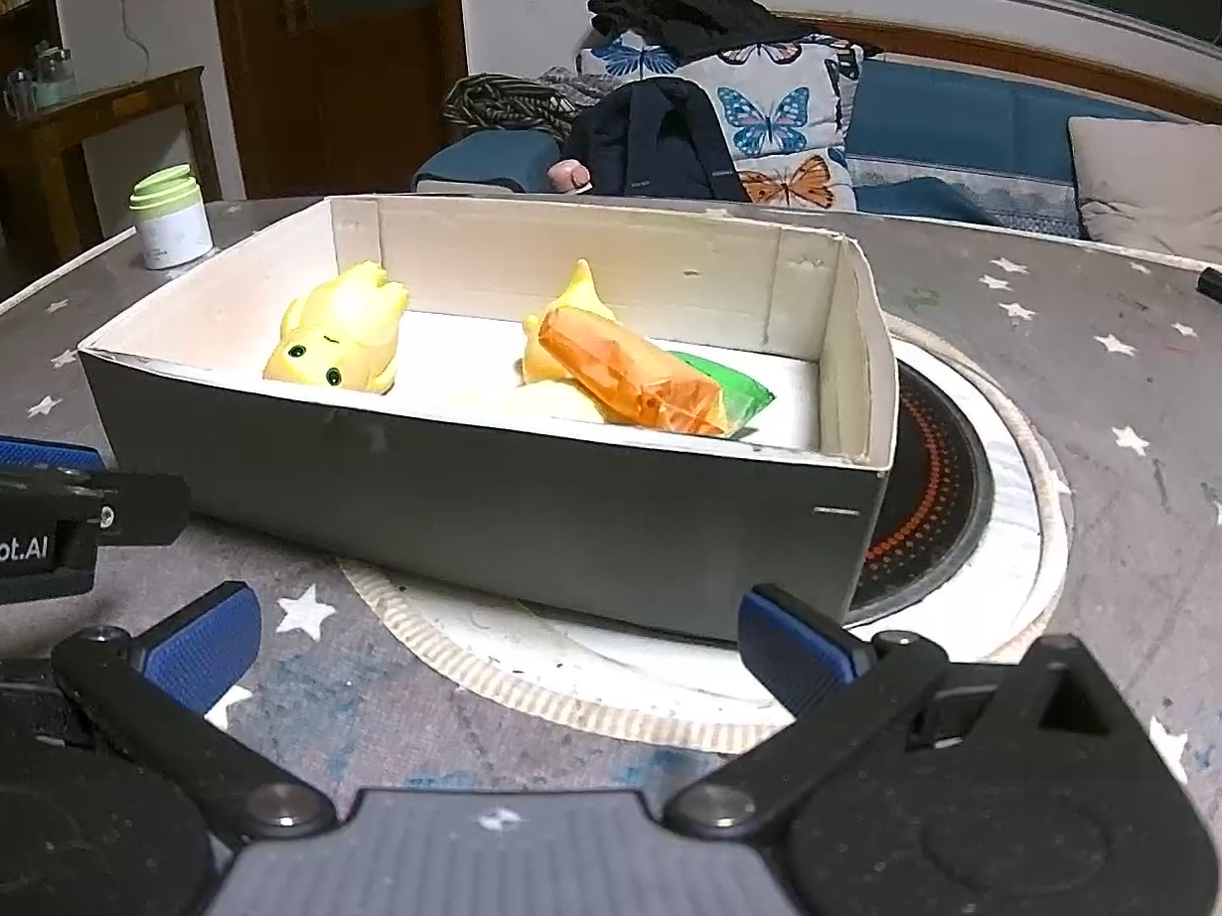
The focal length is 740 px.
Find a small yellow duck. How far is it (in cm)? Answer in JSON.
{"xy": [341, 330], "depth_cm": 30.3}
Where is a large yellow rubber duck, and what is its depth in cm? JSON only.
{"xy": [539, 366], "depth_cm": 23.8}
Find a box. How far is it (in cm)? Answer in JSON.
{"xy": [623, 523], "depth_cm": 19.9}
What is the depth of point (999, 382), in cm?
31.8
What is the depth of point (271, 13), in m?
2.202
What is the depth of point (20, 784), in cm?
5.0
